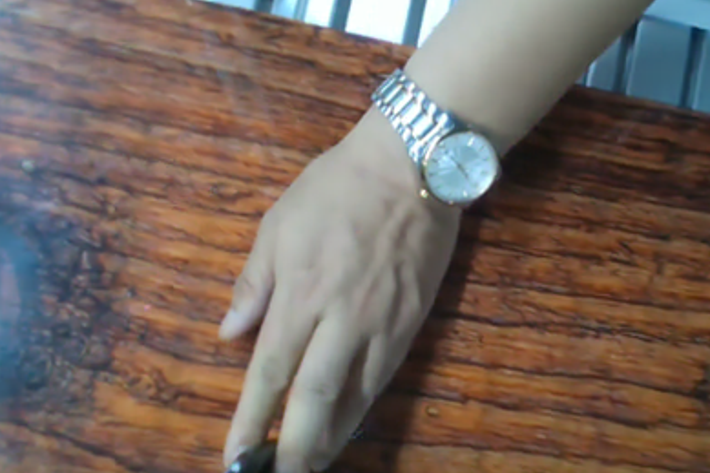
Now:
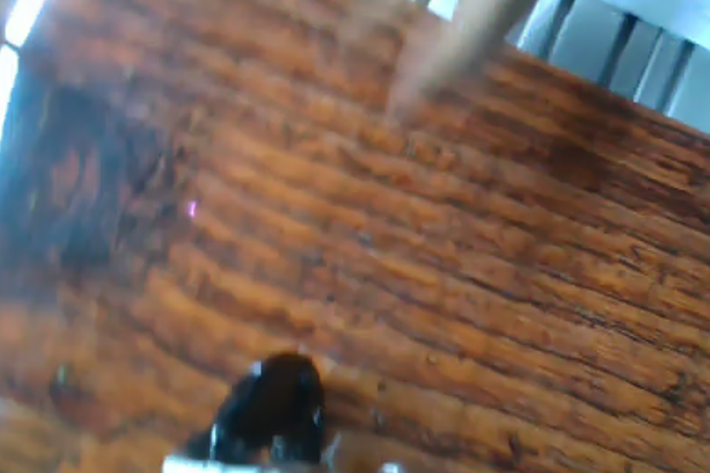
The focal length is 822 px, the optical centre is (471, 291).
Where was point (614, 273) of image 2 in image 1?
[607, 273]
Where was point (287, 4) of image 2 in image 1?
[190, 55]
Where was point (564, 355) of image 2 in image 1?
[575, 374]
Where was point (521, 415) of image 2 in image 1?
[543, 451]
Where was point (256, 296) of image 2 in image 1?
[221, 385]
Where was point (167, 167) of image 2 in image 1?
[91, 260]
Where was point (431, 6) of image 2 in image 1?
[348, 29]
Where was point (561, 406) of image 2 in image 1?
[584, 431]
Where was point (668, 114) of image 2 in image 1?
[627, 92]
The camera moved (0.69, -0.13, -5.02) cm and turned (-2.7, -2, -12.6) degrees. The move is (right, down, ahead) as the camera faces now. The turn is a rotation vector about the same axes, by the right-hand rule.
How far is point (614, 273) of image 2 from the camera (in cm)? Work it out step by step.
Match in image 1: (607, 273)
Lens distortion: small
Corrected for the turn = (607, 273) rotated by (2.7, 2, 12.6) degrees = (642, 268)
Disparity in x = 642 - 614 = 28 px
Pixels from centre = 642 - 471 = 171 px
Depth = (focal length · move right - pixels from centre · move ahead) / disparity = (822 · 0.69 - 171 · (-5.02)) / 28 = (567.18 - (-858.42)) / 28 = 1425.6 / 28 = 50.9 cm
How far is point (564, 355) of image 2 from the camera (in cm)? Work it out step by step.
Match in image 1: (575, 374)
Lens distortion: small
Corrected for the turn = (575, 374) rotated by (2.7, 2, 12.6) degrees = (587, 359)
Disparity in x = 587 - 564 = 23 px
Pixels from centre = 587 - 471 = 116 px
Depth = (focal length · move right - pixels from centre · move ahead) / disparity = (822 · 0.69 - 116 · (-5.02)) / 23 = (567.18 - (-582.32)) / 23 = 1149.5 / 23 = 50.0 cm
